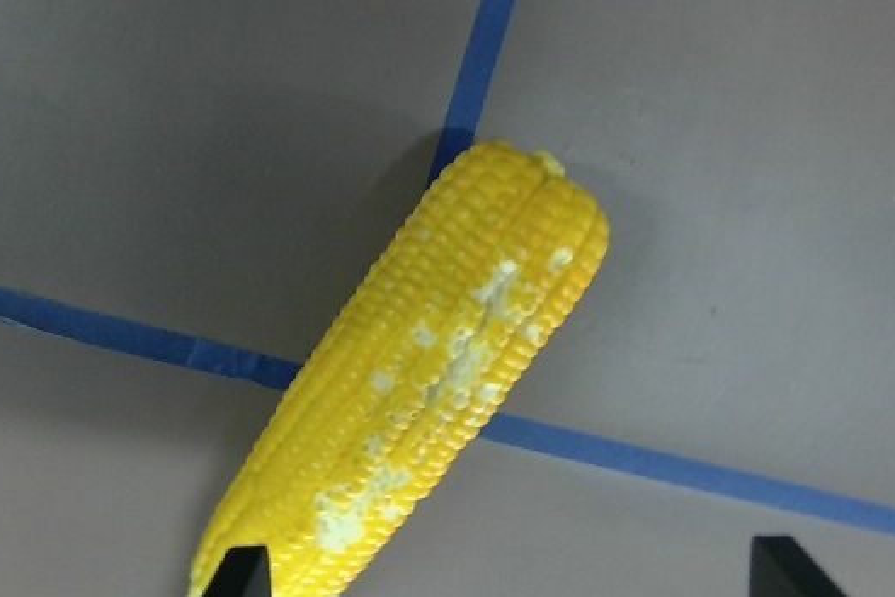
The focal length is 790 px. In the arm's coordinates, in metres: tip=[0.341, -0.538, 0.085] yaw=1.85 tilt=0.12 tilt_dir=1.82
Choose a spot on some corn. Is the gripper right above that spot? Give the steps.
Corn: at (422, 410)
Where the gripper would land: (465, 461)
Offset right in the picture ≈ -0.012 m
Offset up in the picture ≈ 0.018 m
Picture right, in the arm's axes = (cos(yaw), sin(yaw)) = (cos(1.85), sin(1.85)) = (-0.276, 0.961)
Picture up, in the arm's axes = (-sin(yaw), cos(yaw)) = (-0.961, -0.276)
Move = offset right × picture right + offset up × picture up = -0.012 × (-0.276, 0.961) + 0.018 × (-0.961, -0.276) = (-0.014, -0.017) m
Target = tip + move = (0.341, -0.538) + (-0.014, -0.017) = (0.327, -0.555) m
Distance to move = √((-0.014)² + (-0.017)²) = 0.022 m
Lined up (within 0.02 m)? 0.022 ≥ 0.02, so no
